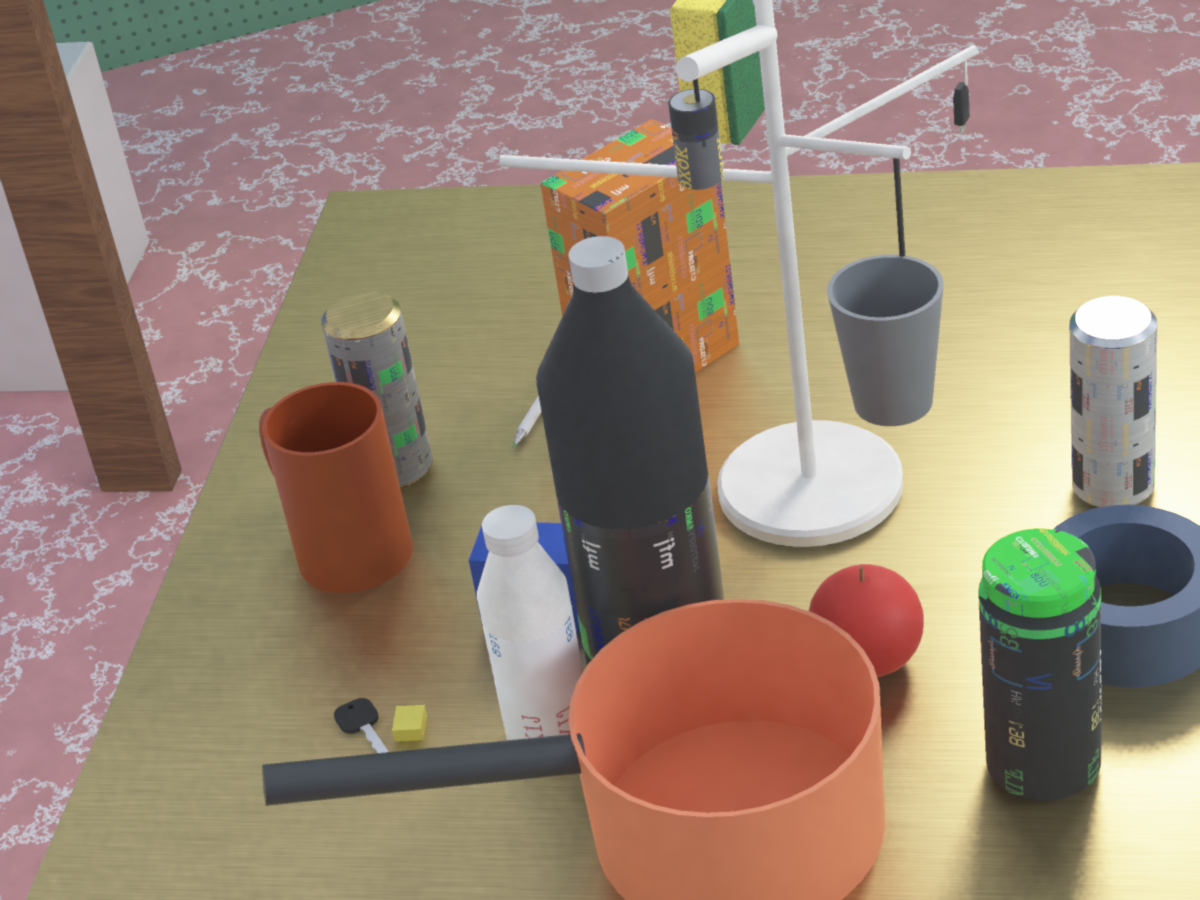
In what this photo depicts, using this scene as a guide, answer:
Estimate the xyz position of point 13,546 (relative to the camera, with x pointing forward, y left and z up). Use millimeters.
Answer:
(3189, 766, -126)

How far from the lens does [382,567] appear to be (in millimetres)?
1590

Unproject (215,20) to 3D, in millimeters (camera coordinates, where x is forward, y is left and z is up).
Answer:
(4234, 666, 744)

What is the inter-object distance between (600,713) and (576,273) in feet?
0.847

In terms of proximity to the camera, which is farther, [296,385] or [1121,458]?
[296,385]

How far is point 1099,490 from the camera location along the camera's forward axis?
1.550 metres

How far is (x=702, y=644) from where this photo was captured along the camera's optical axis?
1411 millimetres

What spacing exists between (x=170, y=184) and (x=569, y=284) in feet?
7.603

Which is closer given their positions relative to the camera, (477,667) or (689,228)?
(477,667)

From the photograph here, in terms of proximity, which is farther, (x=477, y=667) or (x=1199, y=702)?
(x=477, y=667)

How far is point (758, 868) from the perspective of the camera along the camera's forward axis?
1289 millimetres

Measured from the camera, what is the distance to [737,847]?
127.7 centimetres

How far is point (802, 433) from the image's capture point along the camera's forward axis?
1581mm

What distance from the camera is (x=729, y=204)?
190.9cm

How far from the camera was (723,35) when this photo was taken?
152.4 cm

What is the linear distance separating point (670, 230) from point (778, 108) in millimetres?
236

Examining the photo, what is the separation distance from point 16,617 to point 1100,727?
199.1 cm

